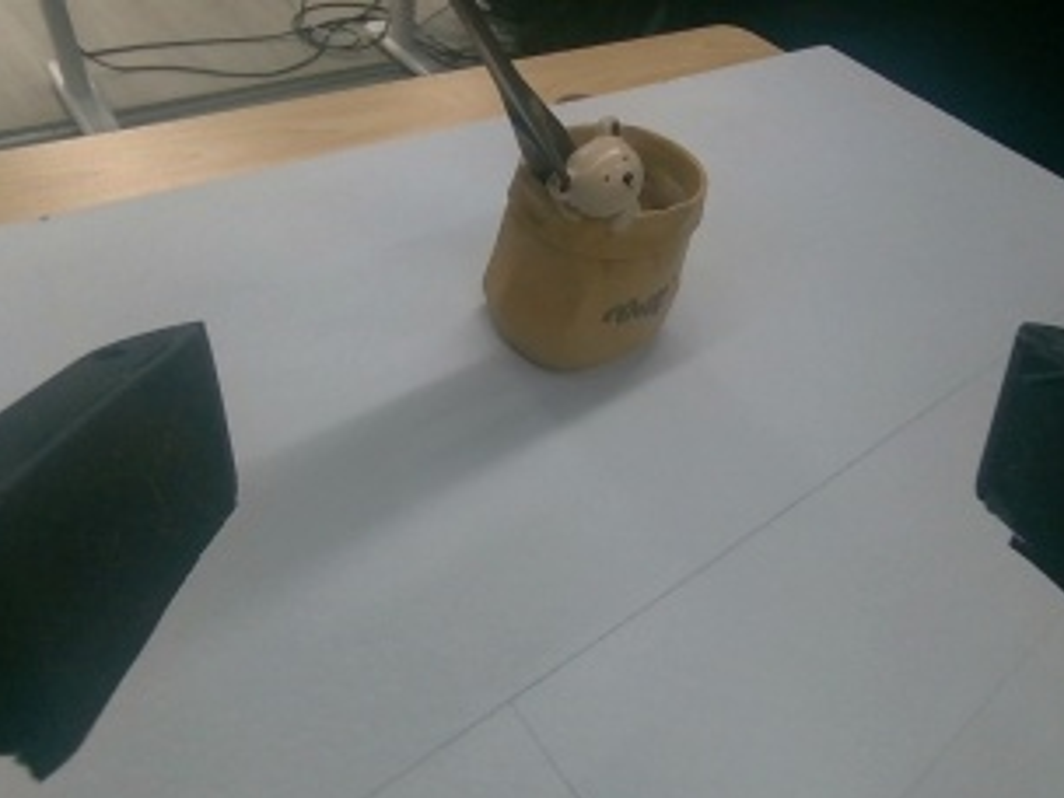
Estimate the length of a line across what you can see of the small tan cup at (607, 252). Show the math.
True span ≈ 7.4 cm
Opposite edges: (507, 220), (680, 275)
Span in the image = √((680 − 507)² + (275 − 220)²) = 182 px
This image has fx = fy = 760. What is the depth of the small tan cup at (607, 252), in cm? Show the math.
Distance = focal length × true span ÷ span in the image = 760 × 7.4 ÷ 182 = 30.9 cm
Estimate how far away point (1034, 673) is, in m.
0.27
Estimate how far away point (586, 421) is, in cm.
31.2
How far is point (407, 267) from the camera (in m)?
0.36
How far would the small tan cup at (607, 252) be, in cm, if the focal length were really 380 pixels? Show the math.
Distance = focal length × true span ÷ span in the image = 380 × 7.4 ÷ 182 = 15.5 cm
